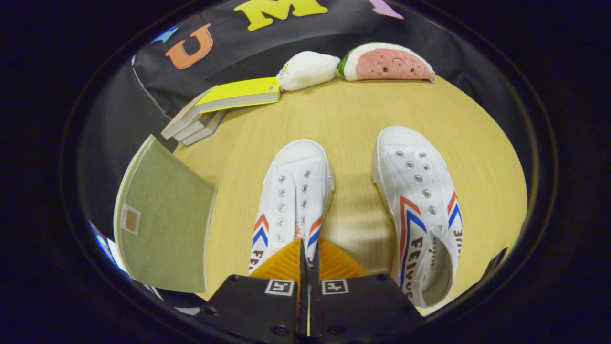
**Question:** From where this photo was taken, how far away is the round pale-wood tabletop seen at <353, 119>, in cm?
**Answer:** The distance from the camera to the round pale-wood tabletop seen at <353, 119> is 25.5 centimeters.

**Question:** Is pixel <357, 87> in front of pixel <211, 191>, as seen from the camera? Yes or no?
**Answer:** No.

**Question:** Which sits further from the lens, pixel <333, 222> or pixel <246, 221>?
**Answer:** Of pixel <246, 221> and pixel <333, 222>, the more distant from the viewpoint is pixel <246, 221>.

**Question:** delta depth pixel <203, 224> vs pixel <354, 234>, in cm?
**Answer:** Along the optical axis, pixel <203, 224> lies beyond pixel <354, 234> by 5.3 centimeters.

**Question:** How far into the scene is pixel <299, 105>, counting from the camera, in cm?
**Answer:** The depth of pixel <299, 105> is 34.3 centimeters.

